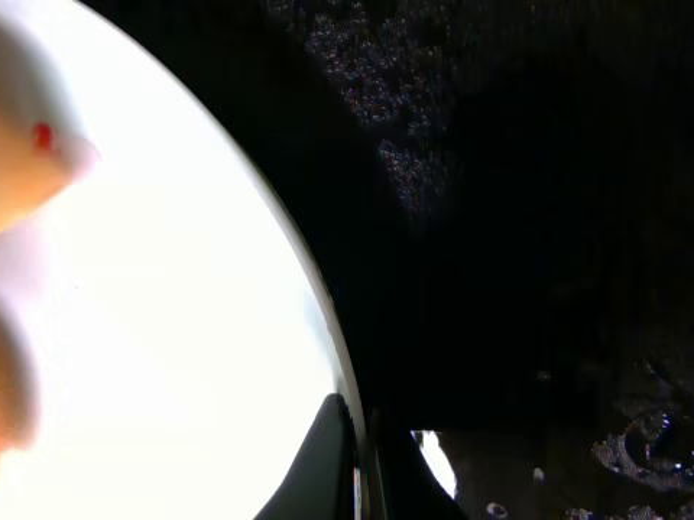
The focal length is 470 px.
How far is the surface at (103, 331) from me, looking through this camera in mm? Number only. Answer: 127
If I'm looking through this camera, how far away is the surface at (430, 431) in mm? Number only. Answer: 110
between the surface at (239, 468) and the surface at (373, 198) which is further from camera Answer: surface at (239, 468)
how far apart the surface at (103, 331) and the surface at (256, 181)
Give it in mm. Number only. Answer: 63
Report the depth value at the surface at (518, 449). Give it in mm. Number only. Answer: 105
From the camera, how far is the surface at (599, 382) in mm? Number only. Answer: 95
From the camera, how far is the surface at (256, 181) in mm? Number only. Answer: 106
